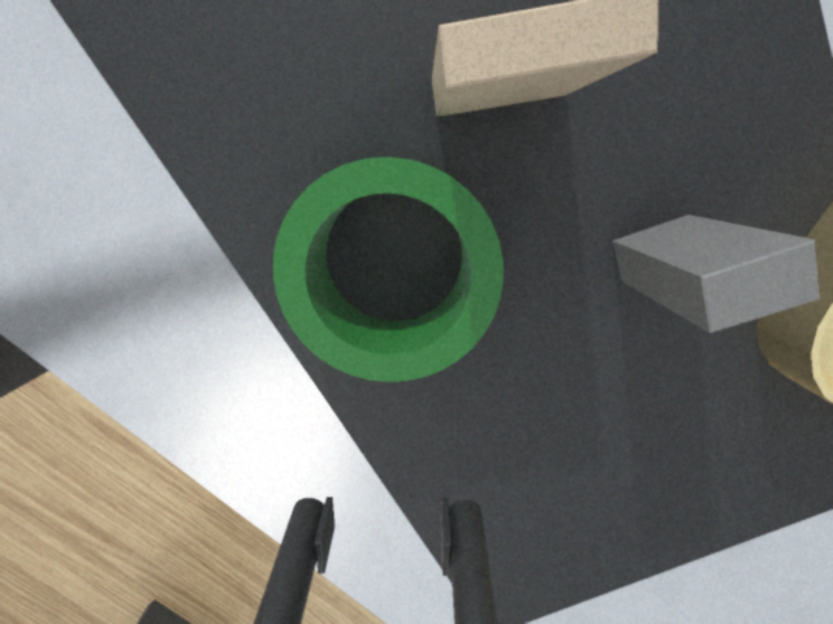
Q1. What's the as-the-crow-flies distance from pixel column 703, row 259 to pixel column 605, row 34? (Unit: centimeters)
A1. 9.9

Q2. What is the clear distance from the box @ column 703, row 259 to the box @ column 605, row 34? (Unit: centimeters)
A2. 8.0

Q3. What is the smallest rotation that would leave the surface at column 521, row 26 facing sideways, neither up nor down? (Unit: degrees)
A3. 90

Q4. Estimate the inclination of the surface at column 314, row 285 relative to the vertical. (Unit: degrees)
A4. 0

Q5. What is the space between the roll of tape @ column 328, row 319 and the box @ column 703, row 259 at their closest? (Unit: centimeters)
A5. 6.8

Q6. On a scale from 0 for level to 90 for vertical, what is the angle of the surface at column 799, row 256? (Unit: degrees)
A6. 0

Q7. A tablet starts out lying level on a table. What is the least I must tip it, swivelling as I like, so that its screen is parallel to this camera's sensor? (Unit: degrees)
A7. 19

